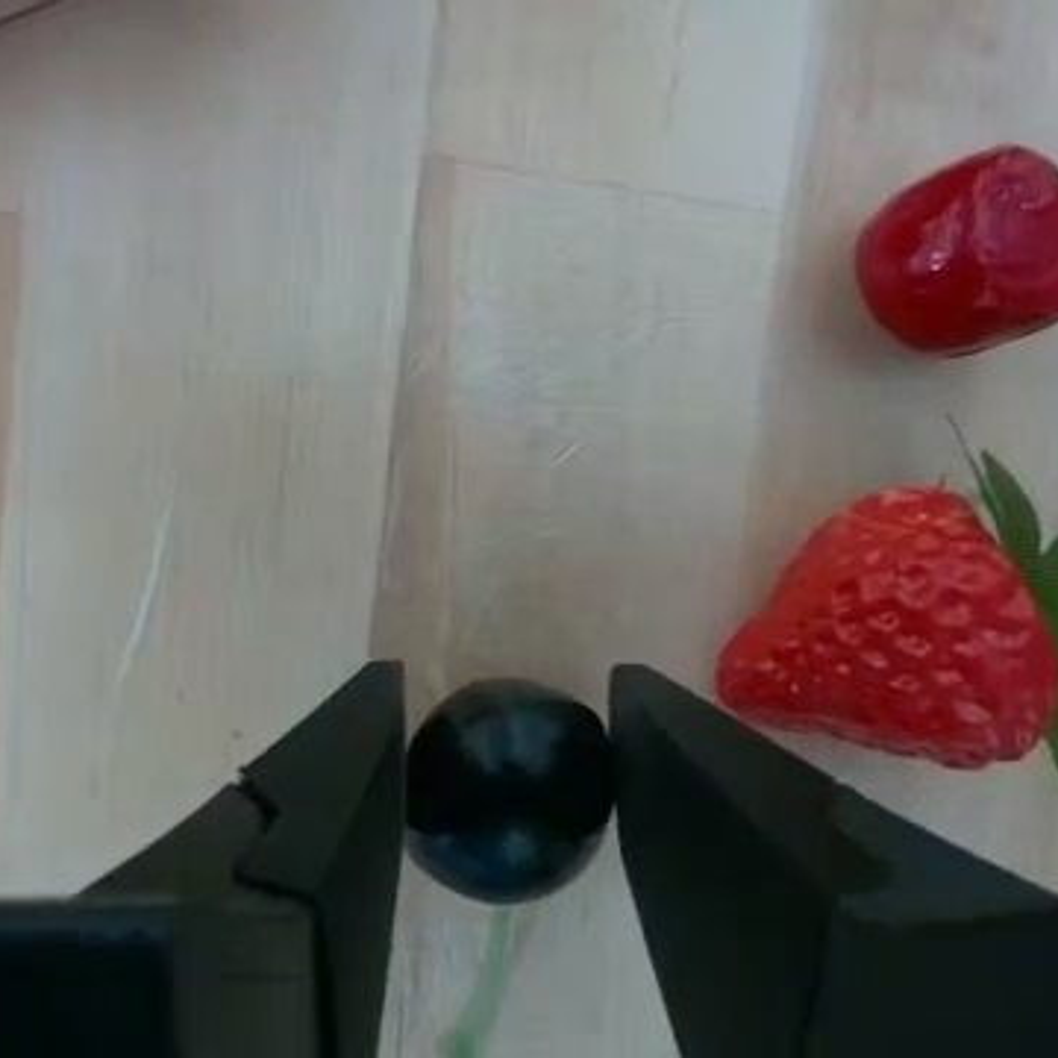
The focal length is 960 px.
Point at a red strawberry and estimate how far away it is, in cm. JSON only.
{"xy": [894, 656], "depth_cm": 9.8}
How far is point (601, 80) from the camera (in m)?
0.113
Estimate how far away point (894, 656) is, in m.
0.098
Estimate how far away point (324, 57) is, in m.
0.109
